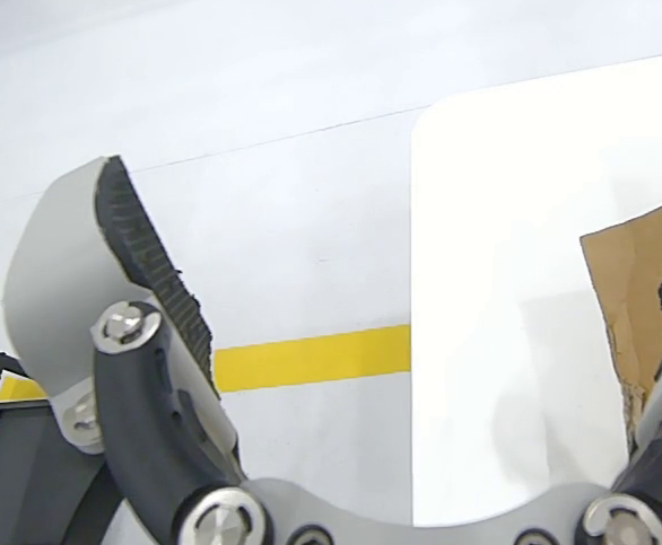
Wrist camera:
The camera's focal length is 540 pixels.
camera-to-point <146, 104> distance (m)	1.8
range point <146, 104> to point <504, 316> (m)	1.7
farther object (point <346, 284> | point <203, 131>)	point <203, 131>
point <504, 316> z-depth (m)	0.4
